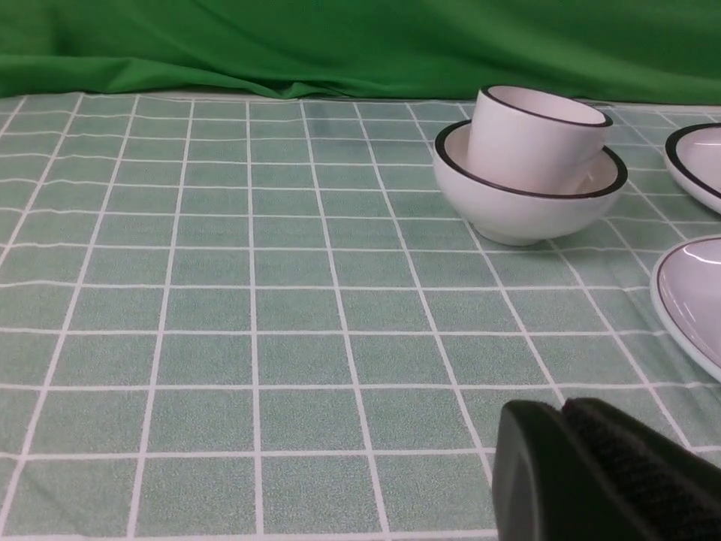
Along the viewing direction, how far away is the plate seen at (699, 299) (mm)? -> about 371 millimetres
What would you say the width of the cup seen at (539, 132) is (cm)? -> about 7.1 centimetres
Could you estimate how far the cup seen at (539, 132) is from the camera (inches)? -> about 14.7 inches
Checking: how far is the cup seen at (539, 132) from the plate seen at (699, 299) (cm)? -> about 12.5 centimetres
